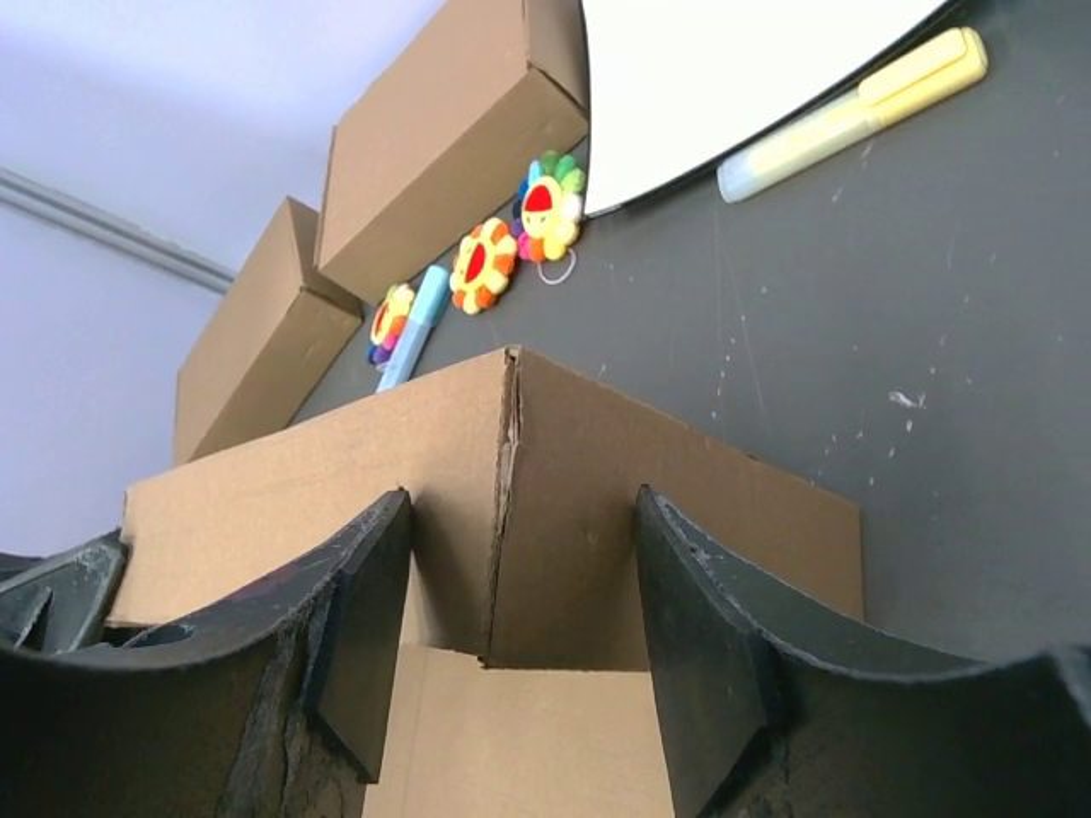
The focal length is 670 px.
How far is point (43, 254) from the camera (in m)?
0.78
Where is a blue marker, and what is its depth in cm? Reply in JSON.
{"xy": [433, 293], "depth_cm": 50.3}
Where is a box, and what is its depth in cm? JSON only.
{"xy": [483, 94], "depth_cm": 44.3}
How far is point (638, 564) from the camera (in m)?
0.15
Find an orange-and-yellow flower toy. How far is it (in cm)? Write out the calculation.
Location: (548, 208)
Opposite edges: (542, 260), (554, 151)
Span in pixels = sqrt((554 - 542)^2 + (260 - 151)^2) = 110 px
Actual span ≈ 6.9 cm
Distance = focal length * actual span / span in pixels = 670 * 6.9 / 110 = 42.0 cm
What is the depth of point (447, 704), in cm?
37.4
